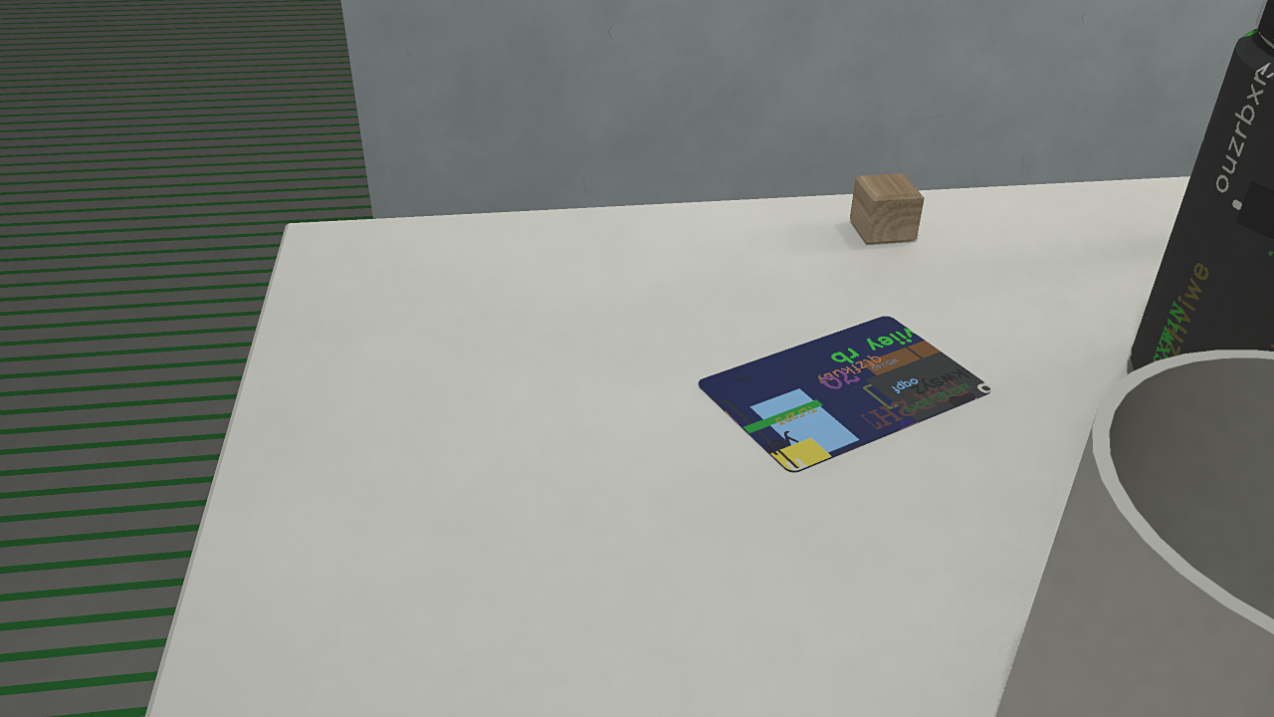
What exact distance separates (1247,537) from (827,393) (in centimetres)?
13.8

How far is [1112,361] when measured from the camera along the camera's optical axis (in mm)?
372

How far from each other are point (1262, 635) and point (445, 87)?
71.4 cm

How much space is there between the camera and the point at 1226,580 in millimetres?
251

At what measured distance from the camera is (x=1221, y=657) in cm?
16.6

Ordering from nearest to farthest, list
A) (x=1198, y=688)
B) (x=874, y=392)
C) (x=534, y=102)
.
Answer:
(x=1198, y=688) → (x=874, y=392) → (x=534, y=102)

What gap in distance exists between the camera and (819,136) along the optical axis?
852 mm

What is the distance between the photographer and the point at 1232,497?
0.24m

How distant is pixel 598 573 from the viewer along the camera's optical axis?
287 mm

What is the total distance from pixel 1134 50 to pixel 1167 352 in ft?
2.00

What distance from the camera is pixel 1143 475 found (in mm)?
233

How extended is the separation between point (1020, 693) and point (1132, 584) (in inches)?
2.23

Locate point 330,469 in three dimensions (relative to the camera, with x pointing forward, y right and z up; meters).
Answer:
(0.320, -0.093, -0.034)

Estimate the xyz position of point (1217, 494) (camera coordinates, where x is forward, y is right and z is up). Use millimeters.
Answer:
(239, 131, -31)

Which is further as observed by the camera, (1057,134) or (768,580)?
(1057,134)

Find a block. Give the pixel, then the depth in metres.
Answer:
[886, 208], 0.430 metres

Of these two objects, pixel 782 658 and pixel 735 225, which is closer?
pixel 782 658

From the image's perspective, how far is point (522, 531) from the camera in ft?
0.98
